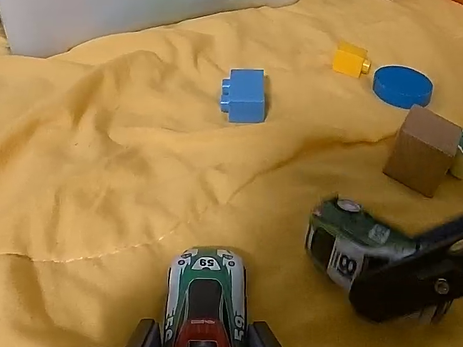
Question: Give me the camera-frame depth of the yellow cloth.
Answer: I'd say 19.9 cm.

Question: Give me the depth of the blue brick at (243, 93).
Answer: I'd say 24.0 cm.

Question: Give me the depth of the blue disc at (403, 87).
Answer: I'd say 25.8 cm.

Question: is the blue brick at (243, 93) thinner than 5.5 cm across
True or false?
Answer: True.

